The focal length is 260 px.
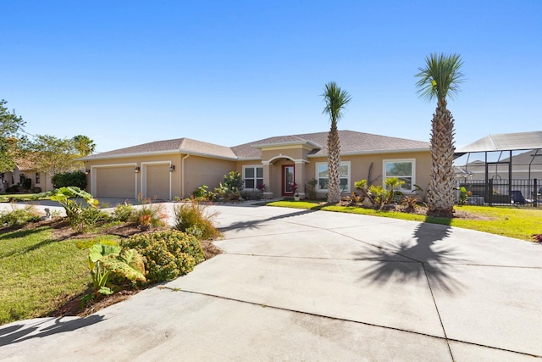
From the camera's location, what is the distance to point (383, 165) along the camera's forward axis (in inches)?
633

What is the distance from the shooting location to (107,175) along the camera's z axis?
2048cm

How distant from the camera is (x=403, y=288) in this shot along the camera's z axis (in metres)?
3.56

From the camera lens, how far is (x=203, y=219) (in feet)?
21.7

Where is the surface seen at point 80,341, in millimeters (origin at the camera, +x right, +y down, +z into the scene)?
(-1864, 1562, 2500)

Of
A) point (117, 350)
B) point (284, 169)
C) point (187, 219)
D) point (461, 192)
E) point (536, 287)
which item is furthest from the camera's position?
point (284, 169)

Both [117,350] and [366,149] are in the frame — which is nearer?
[117,350]

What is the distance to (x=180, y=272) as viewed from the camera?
427cm

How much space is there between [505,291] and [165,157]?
17.8 m

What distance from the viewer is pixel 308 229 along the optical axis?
7648mm

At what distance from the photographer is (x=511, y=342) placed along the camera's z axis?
2344 millimetres

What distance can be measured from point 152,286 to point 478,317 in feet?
13.9

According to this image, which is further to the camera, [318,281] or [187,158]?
[187,158]

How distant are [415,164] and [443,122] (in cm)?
481

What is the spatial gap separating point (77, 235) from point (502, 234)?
11.3 meters

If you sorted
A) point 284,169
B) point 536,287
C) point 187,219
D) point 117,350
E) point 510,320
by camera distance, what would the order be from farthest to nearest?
point 284,169
point 187,219
point 536,287
point 510,320
point 117,350

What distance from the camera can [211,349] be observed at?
229 cm

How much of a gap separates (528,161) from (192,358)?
28466 millimetres

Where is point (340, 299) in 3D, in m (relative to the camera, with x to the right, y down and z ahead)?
(0.88, 1.50, 3.23)

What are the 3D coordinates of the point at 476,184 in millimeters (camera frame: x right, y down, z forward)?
(13680, 226, 17062)

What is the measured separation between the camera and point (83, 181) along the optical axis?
21.9 meters

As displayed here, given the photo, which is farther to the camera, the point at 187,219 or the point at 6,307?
the point at 187,219

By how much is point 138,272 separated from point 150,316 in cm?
88
